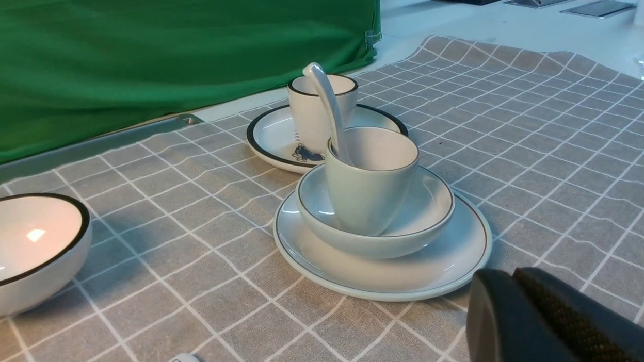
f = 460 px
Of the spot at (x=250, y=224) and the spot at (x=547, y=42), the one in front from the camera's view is the spot at (x=250, y=224).
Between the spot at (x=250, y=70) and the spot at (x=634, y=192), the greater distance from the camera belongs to the spot at (x=250, y=70).
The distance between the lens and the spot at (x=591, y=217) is 438 mm.
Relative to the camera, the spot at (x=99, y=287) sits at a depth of 355 mm.
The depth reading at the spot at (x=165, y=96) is 629 mm.
